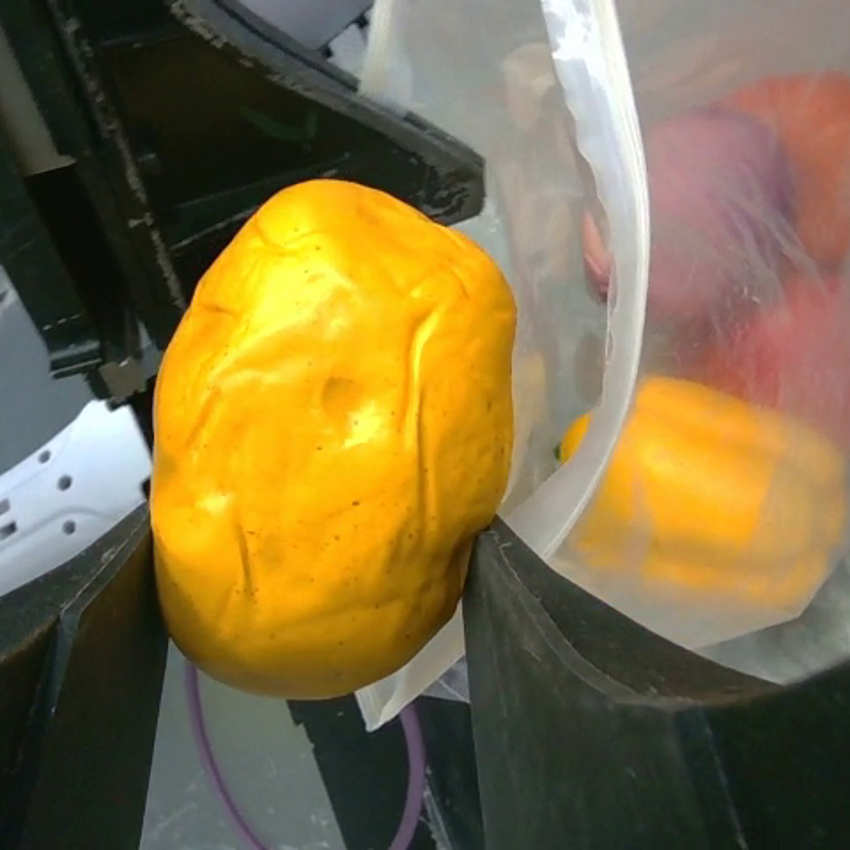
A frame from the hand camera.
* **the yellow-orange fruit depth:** 4 inches
